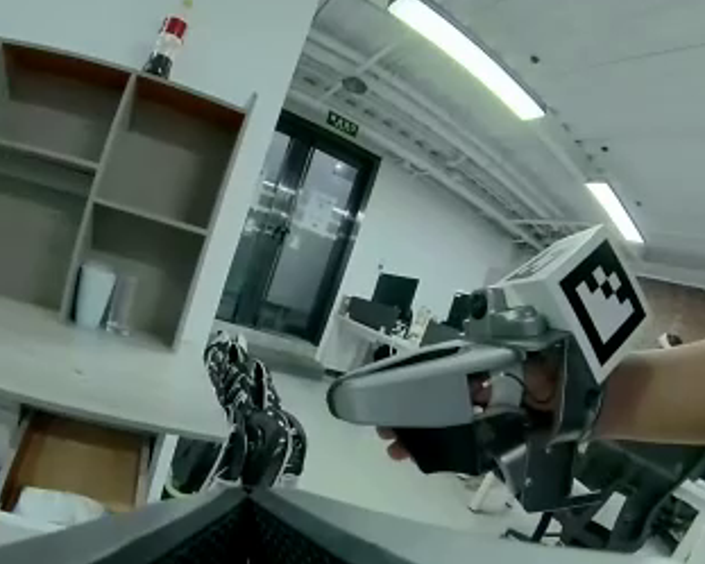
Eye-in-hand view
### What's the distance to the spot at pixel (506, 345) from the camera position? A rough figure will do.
~20 centimeters.

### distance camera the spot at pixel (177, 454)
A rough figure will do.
~100 centimeters.

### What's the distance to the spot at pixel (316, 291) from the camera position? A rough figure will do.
~397 centimeters.

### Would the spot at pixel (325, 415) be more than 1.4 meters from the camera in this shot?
Yes.

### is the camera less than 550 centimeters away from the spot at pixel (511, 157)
Yes.

